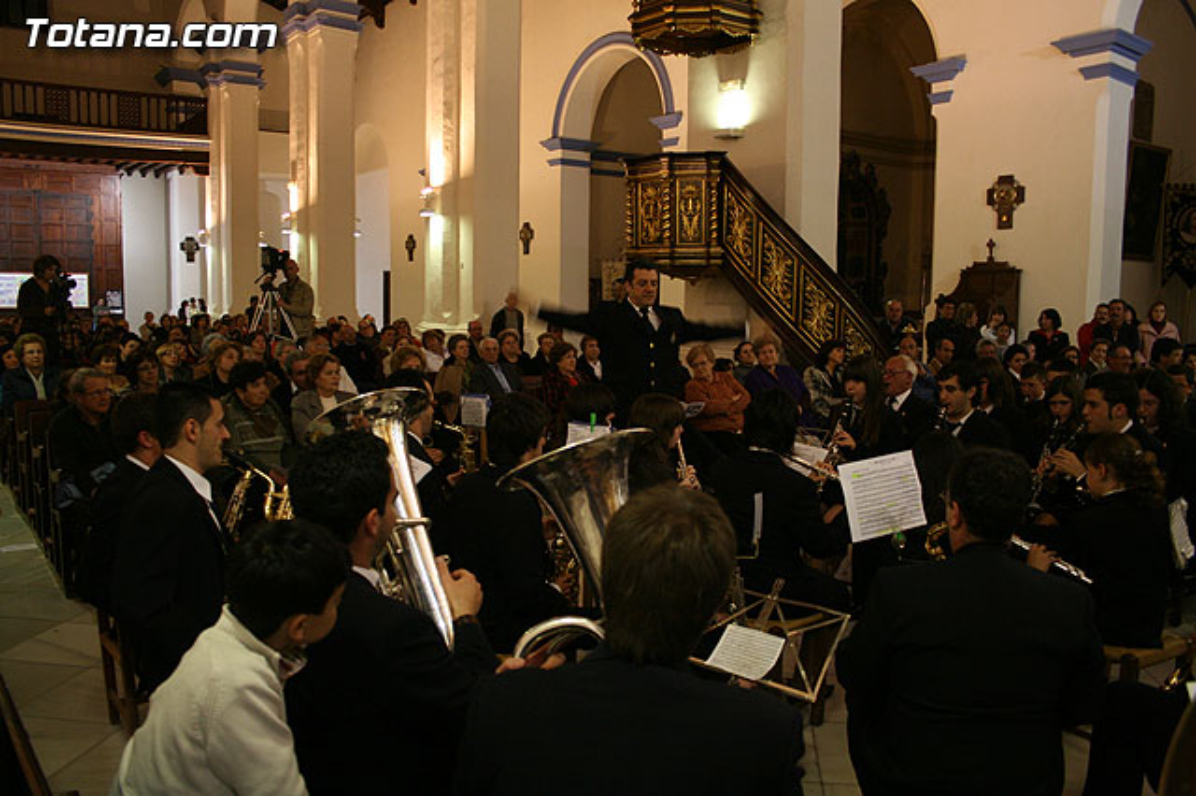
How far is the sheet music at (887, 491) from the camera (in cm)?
331.2
